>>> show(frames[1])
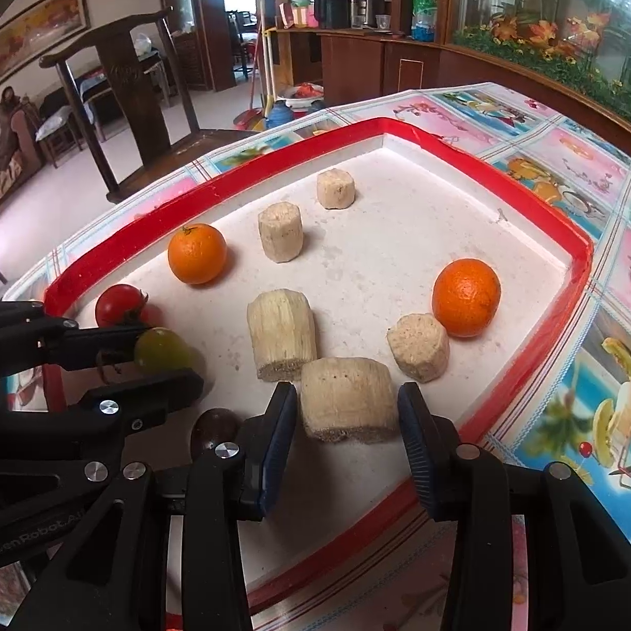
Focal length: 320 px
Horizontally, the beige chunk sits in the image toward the right.
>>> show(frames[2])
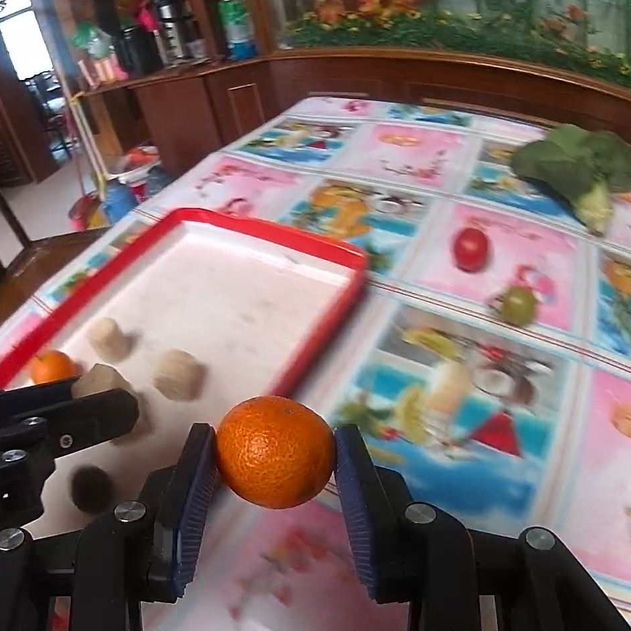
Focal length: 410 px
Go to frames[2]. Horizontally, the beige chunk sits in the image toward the left.
